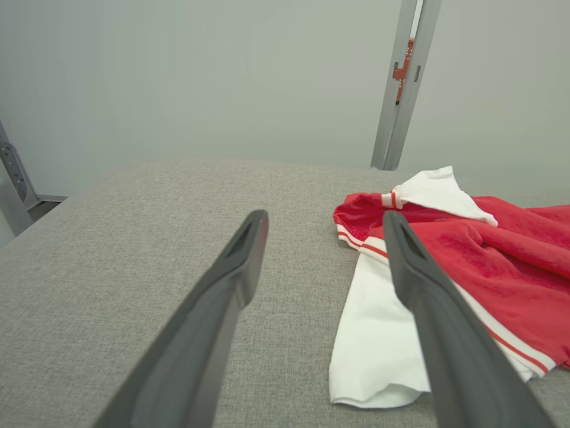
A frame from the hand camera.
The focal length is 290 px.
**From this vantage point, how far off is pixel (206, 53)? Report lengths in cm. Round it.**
64

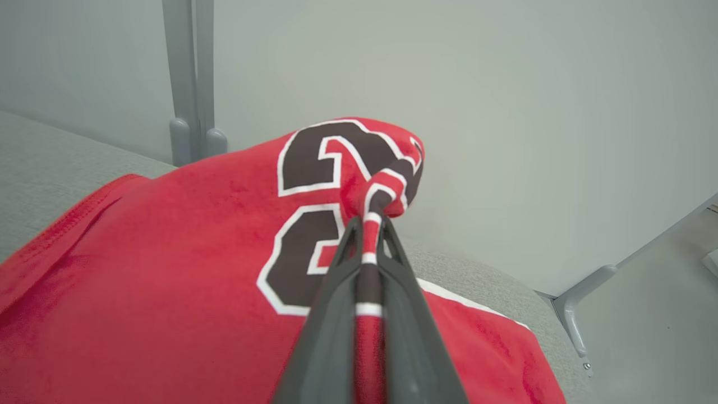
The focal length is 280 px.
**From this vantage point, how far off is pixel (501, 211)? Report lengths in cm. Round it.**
60

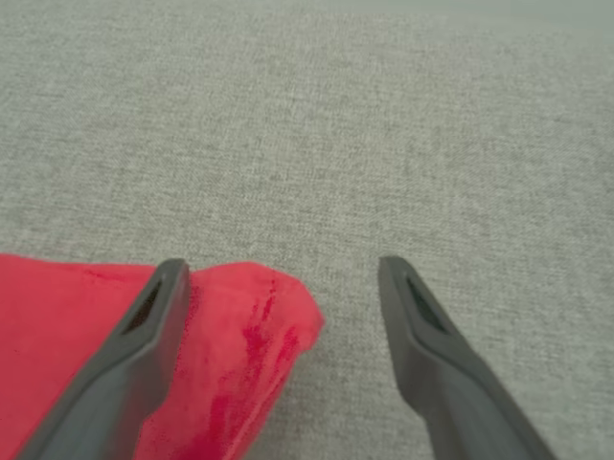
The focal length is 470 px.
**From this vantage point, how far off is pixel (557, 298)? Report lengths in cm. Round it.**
14

